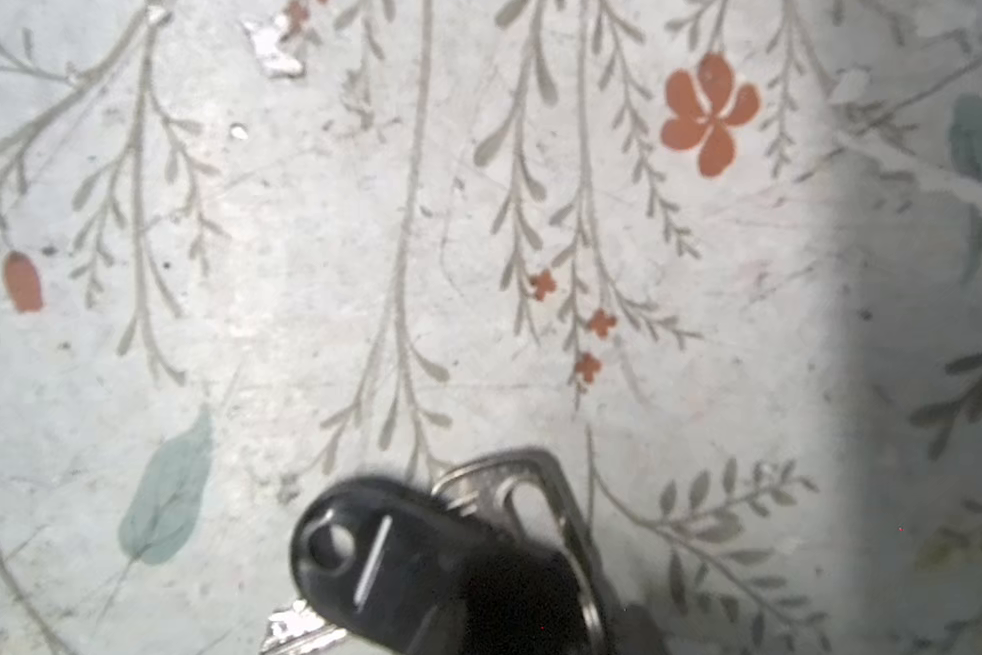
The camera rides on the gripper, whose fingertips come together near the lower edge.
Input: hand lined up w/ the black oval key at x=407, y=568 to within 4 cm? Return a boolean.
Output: True
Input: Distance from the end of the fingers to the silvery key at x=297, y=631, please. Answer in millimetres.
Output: 38 mm, roughly.
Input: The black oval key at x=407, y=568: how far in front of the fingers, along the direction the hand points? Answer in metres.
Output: Estimated 0.006 m.
